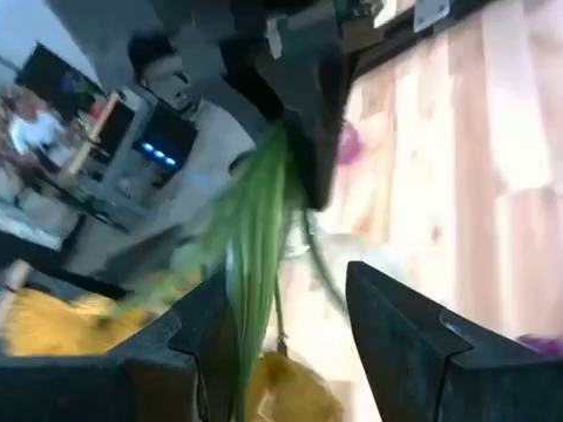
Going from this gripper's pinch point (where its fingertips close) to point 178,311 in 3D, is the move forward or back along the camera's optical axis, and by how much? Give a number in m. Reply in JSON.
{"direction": "back", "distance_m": 0.037}

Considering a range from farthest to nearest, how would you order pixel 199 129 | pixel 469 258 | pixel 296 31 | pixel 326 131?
pixel 199 129 → pixel 469 258 → pixel 326 131 → pixel 296 31

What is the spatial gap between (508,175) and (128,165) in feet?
12.689

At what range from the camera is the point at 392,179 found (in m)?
0.471

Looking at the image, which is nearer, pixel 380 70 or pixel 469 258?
pixel 469 258

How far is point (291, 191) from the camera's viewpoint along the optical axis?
154 millimetres

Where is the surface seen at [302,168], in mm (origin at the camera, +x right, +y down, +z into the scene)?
(9, -18, 165)

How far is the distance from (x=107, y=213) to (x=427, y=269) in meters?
3.871

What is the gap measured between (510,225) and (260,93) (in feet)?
0.934

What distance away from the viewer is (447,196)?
15.90 inches

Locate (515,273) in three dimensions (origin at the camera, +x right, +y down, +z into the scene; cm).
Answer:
(19.2, 5.2, 32.1)

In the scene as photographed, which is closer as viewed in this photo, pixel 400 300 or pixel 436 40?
pixel 400 300

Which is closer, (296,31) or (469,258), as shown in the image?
(296,31)

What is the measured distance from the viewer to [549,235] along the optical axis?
317 millimetres

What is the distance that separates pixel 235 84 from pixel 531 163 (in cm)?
32.1

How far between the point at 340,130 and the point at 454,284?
0.245m

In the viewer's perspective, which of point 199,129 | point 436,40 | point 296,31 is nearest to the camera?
point 296,31

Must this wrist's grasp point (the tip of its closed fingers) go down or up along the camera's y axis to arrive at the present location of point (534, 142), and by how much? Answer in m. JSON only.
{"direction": "up", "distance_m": 0.084}

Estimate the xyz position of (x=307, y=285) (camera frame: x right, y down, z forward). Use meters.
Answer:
(0.032, 0.094, 0.482)

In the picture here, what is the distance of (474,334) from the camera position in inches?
2.59

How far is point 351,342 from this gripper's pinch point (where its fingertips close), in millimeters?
316

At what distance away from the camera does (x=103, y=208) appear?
146.15 inches

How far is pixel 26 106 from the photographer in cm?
338.1

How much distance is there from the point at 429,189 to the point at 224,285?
0.381 metres

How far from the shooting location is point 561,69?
385 millimetres

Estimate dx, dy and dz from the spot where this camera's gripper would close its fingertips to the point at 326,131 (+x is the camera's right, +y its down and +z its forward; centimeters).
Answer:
(1.5, -5.3, 5.1)

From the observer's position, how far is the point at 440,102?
18.82 inches
